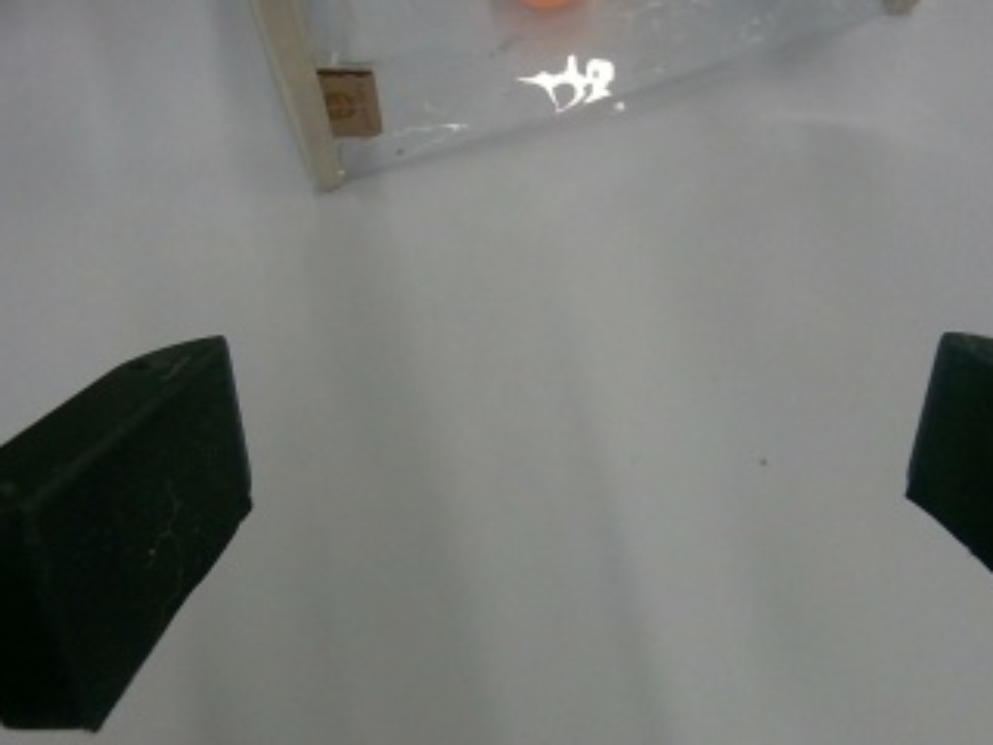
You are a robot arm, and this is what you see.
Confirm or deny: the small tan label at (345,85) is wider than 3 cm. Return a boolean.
False
